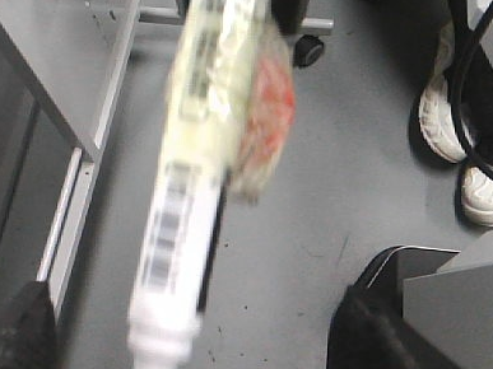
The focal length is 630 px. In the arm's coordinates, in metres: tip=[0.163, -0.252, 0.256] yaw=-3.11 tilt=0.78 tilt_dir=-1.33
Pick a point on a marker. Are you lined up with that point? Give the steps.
Marker: pixel (196, 152)
Where the gripper would land, going straight down: (194, 328)
Gap right in the image ≈ 0.002 m
Gap up in the image ≈ 0.030 m
Image right, in the arm's axes = (cos(yaw), sin(yaw)) = (cos(-3.11), sin(-3.11)) = (-1.000, -0.032)
Image up, in the arm's axes = (-sin(yaw), cos(yaw)) = (0.032, -1.000)
Move = gap right × image right + gap up × image up = 0.002 × (-1.000, -0.032) + 0.030 × (0.032, -1.000) = (-0.001, -0.030) m
New position = tip + move = (0.163, -0.252) + (-0.001, -0.030) = (0.162, -0.282) m
Distance to move = √((-0.001)² + (-0.030)²) = 0.030 m
Lined up (within 0.02 m)? 0.030 ≥ 0.02, so no
